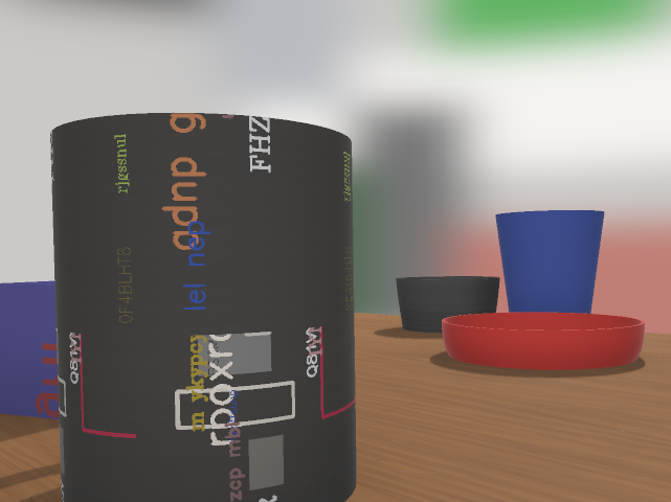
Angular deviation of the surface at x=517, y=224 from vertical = 8°
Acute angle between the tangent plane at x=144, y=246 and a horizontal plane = 90°
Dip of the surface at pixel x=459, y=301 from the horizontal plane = 83°
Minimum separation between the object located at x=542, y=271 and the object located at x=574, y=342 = 2.4 centimetres
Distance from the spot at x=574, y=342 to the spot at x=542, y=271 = 14.8 centimetres
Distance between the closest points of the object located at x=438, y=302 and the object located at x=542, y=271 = 1.4 centimetres
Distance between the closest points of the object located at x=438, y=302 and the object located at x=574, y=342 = 7.1 centimetres
